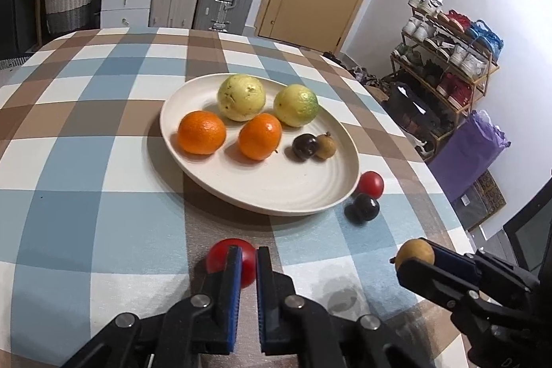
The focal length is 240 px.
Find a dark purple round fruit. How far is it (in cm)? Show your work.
Pixel: (304, 146)
Endpoints: (298, 135), (311, 156)
Apparent size = sqrt((311 - 298)^2 + (156 - 135)^2) = 25 px
Physical size: about 2.3 cm
Distance = focal length * physical size / apparent size = 240 * 2.3 / 25 = 22.1 cm
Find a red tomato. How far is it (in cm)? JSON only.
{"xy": [370, 182], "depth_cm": 22.3}
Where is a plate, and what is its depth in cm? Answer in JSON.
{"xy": [278, 185], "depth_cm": 21.1}
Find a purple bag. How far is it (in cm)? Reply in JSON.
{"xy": [452, 162], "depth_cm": 101.6}
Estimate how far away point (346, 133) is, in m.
0.257
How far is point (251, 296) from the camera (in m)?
0.149
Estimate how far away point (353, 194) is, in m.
0.238
